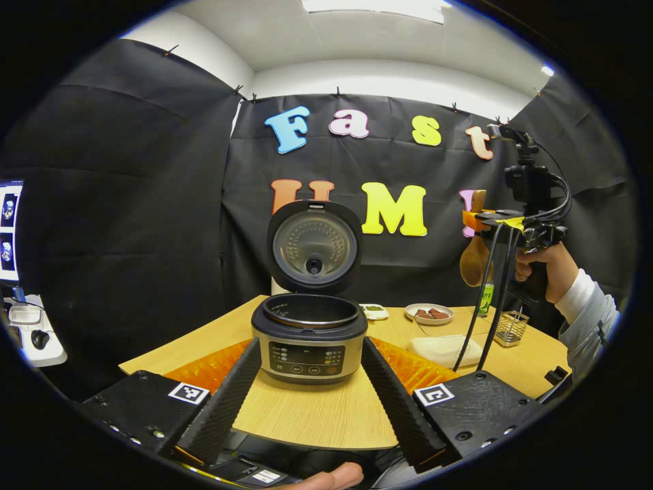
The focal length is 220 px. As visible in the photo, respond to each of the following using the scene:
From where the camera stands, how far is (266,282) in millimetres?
1065

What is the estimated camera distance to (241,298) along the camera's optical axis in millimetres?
1070

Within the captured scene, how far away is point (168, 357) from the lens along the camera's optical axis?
306mm

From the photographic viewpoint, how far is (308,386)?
328mm

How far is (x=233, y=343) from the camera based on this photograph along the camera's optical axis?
45.0cm

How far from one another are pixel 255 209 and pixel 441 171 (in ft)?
3.421

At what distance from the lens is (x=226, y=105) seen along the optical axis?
2.957ft

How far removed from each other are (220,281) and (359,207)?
84.1 cm

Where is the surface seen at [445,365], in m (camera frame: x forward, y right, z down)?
(0.350, 0.261, 0.294)

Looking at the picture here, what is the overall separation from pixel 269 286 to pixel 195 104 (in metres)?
1.167

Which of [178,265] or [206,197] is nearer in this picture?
[178,265]

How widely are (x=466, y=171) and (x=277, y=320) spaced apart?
127.3cm

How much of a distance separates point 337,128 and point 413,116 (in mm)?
487

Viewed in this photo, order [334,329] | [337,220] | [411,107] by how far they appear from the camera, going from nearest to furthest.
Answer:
[334,329] < [337,220] < [411,107]

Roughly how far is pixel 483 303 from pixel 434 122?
1155mm

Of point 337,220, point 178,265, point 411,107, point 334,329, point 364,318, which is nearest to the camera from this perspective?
point 334,329

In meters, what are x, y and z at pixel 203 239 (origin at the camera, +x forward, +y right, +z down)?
(0.927, -0.591, -0.034)

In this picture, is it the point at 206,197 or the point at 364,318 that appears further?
the point at 206,197

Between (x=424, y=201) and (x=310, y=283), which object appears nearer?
(x=310, y=283)

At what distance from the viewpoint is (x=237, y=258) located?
1061 mm

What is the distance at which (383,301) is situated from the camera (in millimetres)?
1053

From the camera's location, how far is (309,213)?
47.3 centimetres

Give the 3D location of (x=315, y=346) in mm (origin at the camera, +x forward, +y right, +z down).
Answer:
(307, -17, 180)
